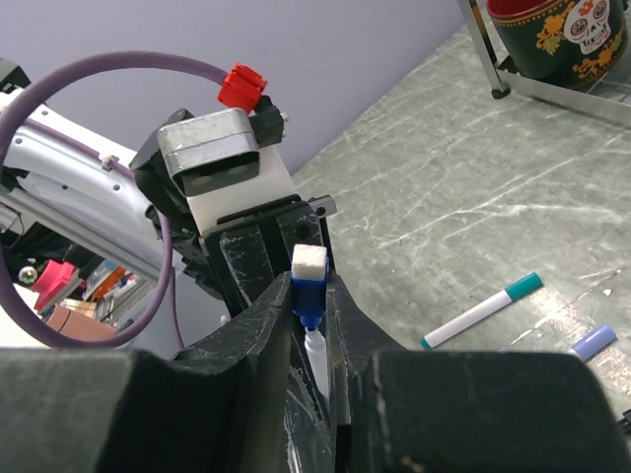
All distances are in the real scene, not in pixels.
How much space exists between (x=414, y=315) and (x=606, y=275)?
0.566 feet

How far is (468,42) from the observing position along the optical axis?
0.63 metres

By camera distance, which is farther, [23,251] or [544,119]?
[23,251]

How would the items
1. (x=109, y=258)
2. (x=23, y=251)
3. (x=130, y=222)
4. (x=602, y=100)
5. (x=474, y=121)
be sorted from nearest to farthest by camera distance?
(x=602, y=100) < (x=130, y=222) < (x=474, y=121) < (x=109, y=258) < (x=23, y=251)

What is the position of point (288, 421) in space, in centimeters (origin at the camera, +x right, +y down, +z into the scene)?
(-3.8, 20.4, 42.2)

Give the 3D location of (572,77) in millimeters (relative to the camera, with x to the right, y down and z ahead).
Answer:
(262, -166, 403)

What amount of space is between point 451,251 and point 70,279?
1.22m

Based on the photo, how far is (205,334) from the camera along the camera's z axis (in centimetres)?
63.0

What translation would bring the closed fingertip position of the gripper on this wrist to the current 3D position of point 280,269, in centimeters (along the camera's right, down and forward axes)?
(-1.8, 0.0, 5.9)

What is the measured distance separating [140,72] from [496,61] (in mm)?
531

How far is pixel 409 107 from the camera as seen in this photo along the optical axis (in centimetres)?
63.0

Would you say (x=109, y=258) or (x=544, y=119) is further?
(x=109, y=258)

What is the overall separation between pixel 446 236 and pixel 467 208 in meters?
0.04

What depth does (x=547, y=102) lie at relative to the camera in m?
0.46

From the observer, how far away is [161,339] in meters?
0.71

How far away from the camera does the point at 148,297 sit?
33.21 inches

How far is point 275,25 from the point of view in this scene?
2.058 feet

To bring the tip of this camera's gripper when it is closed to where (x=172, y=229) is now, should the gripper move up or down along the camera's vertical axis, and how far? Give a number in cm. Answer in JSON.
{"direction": "up", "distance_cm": 2.3}

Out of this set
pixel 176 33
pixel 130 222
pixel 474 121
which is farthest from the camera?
pixel 176 33

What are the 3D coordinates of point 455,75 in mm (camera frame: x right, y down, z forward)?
(207, -250, 604)

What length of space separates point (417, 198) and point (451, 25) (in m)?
0.40

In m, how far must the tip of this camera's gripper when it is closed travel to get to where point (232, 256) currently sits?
0.06

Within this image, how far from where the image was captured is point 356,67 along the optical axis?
27.39 inches

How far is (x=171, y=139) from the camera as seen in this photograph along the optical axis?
16.9cm

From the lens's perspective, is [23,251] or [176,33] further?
[23,251]

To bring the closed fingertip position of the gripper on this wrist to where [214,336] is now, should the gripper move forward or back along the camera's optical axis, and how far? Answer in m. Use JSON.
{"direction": "back", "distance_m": 0.063}

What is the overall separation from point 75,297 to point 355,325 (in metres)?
1.32
